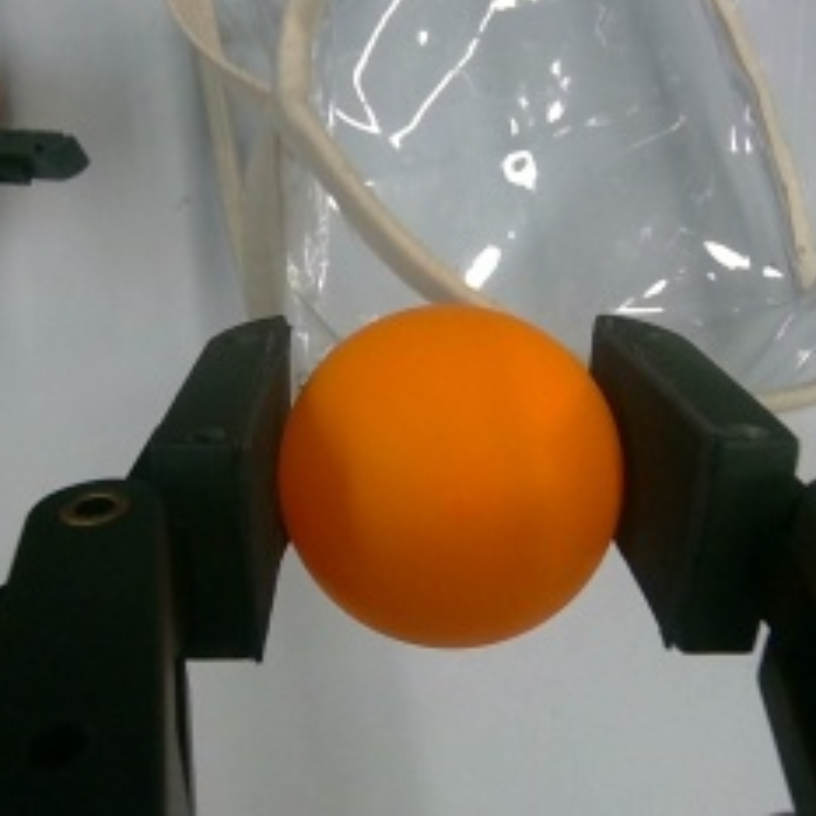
Left or right: which way does the bag seen at <779, 162> travel to reach the orange ball in this shot?
Left
In this gripper camera view, is the orange ball too wide to fit between fingers that open to 0.8 inches? Yes or no?
Yes
Relative to where the bag seen at <779, 162> is, is the orange ball farther from the lens or closer to it?
Closer
